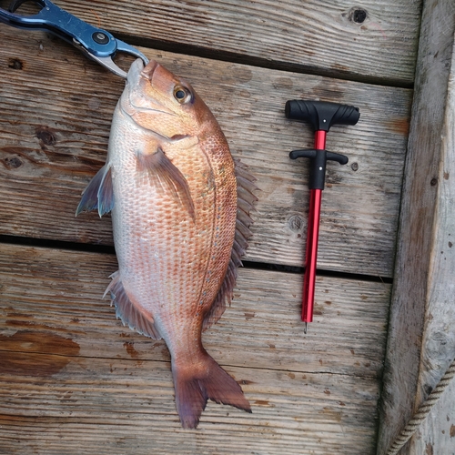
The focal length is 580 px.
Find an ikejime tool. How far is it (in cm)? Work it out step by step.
Pixel: (318, 176)
Opposite edges: (305, 331), (323, 102)
Span in the image = sqrt((323 - 305)**2 + (331 - 102)**2) = 230 px
True span ~ 21.5 cm
Distance = focal length * true span / span in the image = 580 * 21.5 / 230 = 54.2 cm
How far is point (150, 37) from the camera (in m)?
0.536
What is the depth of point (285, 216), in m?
0.565
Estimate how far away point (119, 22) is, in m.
0.531
